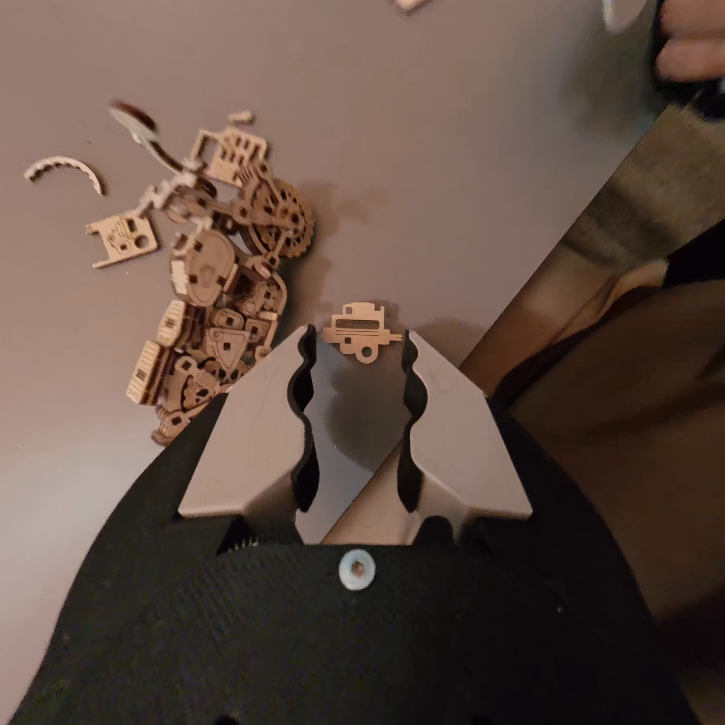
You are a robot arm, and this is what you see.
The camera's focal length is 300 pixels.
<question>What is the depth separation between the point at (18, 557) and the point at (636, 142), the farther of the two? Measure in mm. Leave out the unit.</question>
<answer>38</answer>
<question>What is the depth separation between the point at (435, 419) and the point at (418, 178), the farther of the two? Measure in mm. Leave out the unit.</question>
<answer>85</answer>
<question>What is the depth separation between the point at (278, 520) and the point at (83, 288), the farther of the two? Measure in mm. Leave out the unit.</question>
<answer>85</answer>
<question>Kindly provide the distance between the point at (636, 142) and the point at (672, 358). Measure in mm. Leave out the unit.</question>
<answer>130</answer>
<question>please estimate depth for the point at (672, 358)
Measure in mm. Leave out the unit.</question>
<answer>162</answer>
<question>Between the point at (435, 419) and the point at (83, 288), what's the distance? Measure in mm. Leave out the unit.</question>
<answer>182</answer>
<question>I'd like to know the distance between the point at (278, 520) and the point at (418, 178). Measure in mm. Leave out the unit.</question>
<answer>178</answer>
